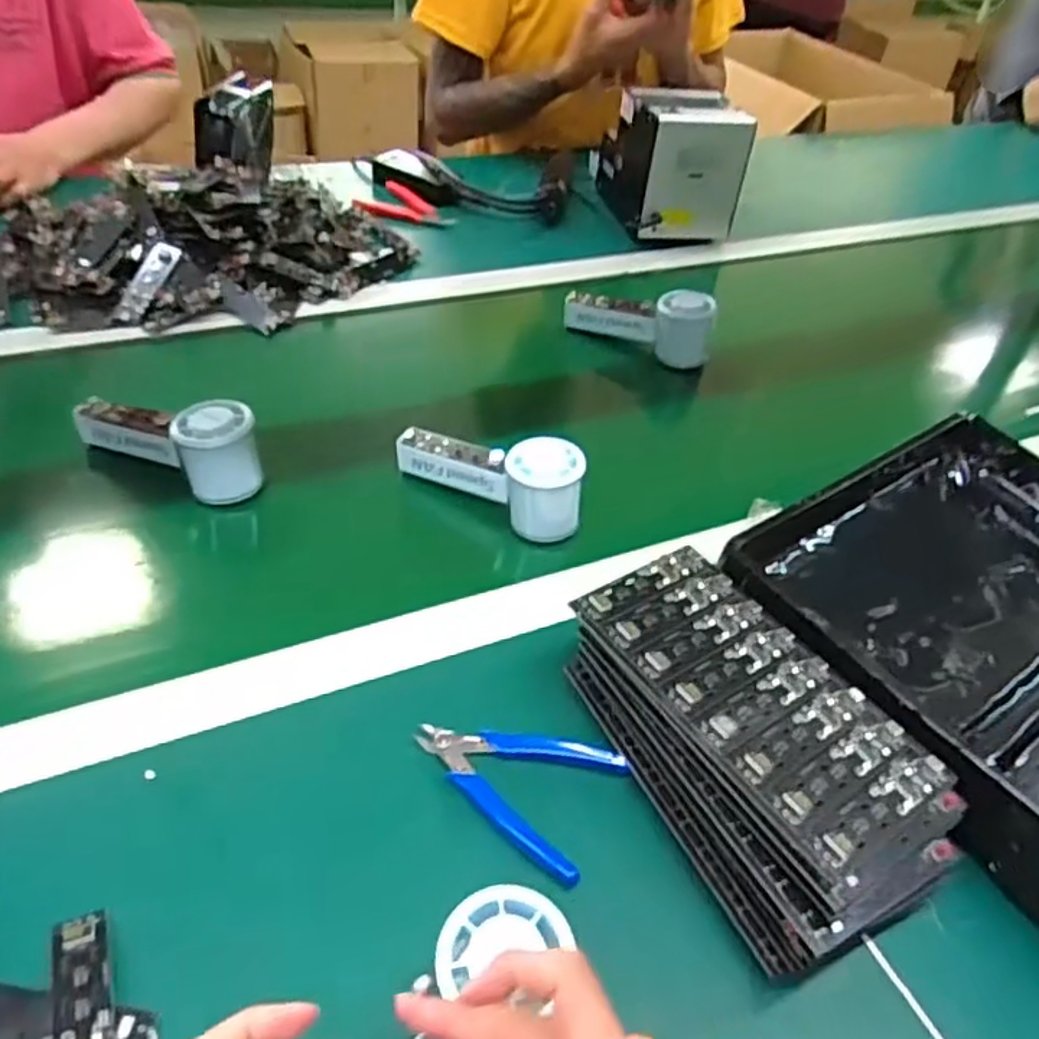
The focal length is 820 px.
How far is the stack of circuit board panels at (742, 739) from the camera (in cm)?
46.0
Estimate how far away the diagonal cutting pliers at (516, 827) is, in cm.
46.1
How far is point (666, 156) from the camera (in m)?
1.00
